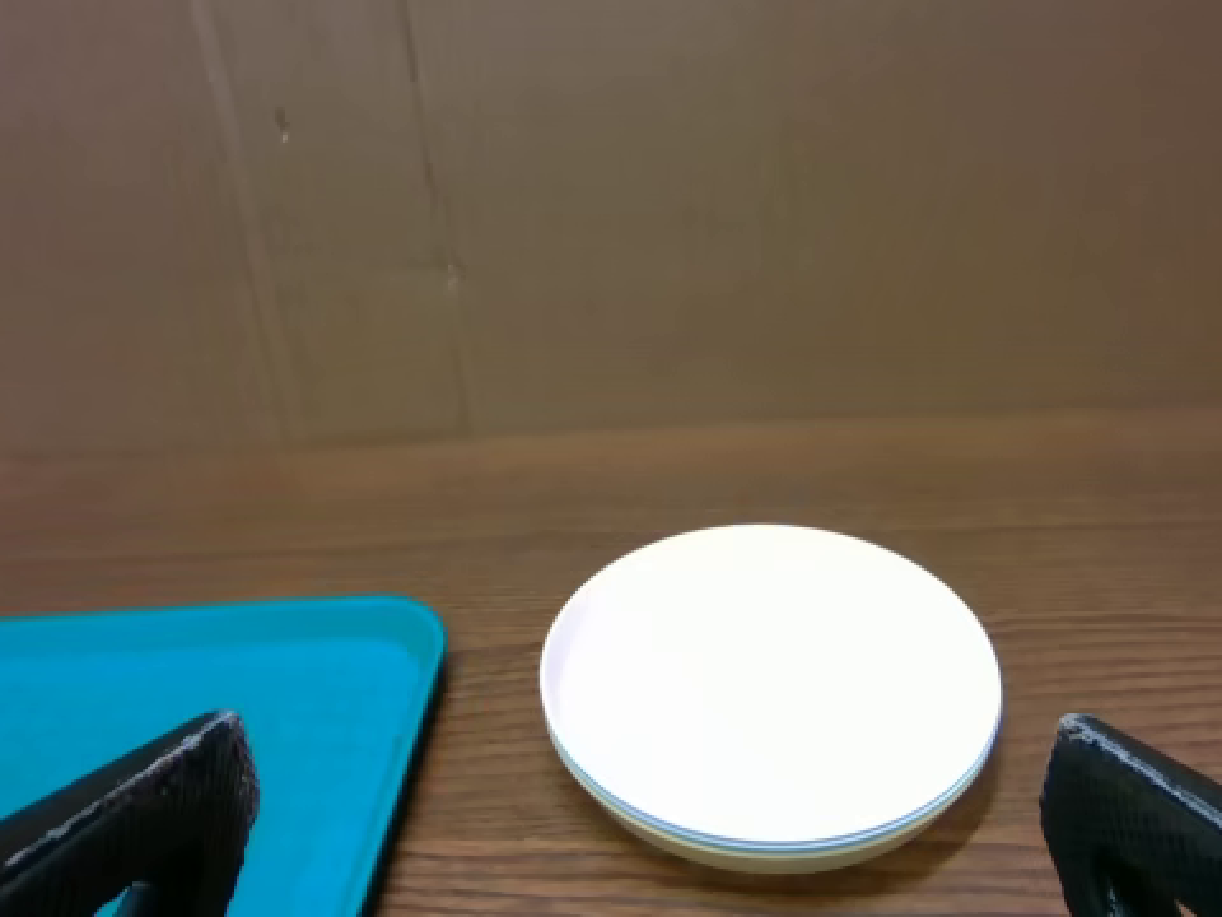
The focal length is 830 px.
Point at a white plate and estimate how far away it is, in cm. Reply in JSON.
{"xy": [772, 686], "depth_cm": 35.3}
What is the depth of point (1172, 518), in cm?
46.0
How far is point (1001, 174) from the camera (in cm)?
53.9
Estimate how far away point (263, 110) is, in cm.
54.8
